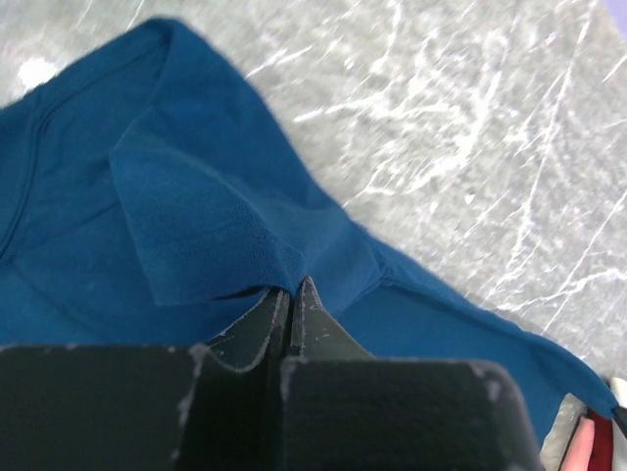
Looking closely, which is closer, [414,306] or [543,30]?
[414,306]

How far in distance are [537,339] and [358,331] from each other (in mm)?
236

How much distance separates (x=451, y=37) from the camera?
34.4 centimetres

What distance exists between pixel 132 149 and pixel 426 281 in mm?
258

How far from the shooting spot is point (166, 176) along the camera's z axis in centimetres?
22.2

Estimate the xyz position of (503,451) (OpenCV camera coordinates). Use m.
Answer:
(0.014, 0.016, 0.029)

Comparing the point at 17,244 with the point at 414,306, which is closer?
the point at 17,244

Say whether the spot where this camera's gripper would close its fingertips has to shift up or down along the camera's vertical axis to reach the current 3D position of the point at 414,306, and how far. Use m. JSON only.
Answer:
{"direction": "down", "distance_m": 0.044}

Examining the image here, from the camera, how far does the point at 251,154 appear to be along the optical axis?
265mm

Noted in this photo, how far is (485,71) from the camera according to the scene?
36.7 cm

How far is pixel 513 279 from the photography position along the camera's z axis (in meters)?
0.422

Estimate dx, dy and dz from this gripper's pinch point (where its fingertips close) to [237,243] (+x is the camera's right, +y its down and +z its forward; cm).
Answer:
(-3.1, -1.5, 4.2)

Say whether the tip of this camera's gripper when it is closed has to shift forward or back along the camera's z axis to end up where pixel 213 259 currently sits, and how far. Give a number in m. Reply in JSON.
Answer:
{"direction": "forward", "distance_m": 0.043}

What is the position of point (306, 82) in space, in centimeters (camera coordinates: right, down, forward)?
(-0.5, -11.7, 29.0)

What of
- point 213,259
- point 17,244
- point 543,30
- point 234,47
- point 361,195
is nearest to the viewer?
point 213,259

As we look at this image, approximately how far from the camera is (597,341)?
513 millimetres

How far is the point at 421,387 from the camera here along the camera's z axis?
0.105ft

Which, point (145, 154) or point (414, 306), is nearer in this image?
point (145, 154)

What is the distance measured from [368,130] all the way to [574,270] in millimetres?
342

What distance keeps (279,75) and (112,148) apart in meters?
0.127

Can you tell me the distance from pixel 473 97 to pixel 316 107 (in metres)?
0.169

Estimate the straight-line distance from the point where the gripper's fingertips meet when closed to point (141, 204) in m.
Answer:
0.116

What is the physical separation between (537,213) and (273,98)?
324 mm

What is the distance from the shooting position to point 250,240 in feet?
0.624

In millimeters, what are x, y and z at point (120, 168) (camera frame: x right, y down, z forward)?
(-110, -40, 217)

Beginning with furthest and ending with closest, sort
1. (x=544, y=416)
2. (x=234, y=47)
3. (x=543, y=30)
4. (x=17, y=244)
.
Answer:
(x=544, y=416), (x=543, y=30), (x=234, y=47), (x=17, y=244)

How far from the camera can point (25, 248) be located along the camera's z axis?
0.731 ft
